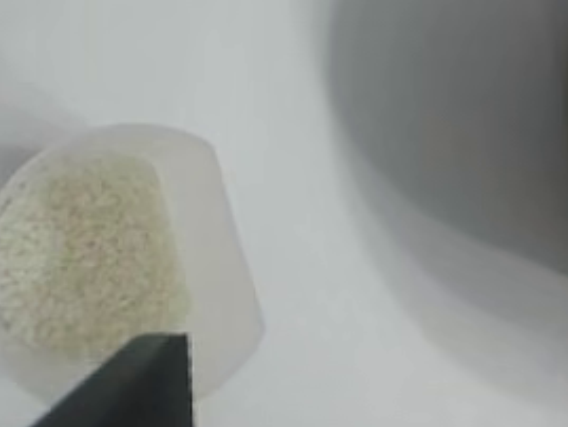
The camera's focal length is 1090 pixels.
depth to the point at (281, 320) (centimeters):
37.0
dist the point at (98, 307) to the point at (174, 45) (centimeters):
8.7
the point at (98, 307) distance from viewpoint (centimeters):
34.3
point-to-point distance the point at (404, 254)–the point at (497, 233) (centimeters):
3.7
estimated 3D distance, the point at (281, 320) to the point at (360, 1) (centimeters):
11.3
